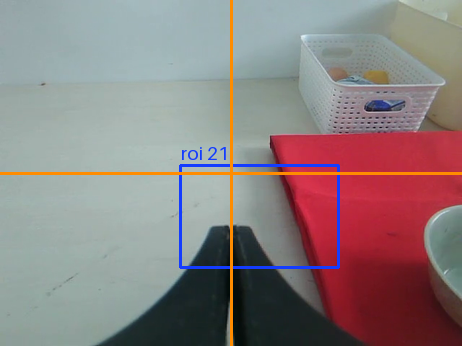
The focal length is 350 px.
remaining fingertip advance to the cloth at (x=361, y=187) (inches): 10.3
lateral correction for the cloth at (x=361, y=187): right
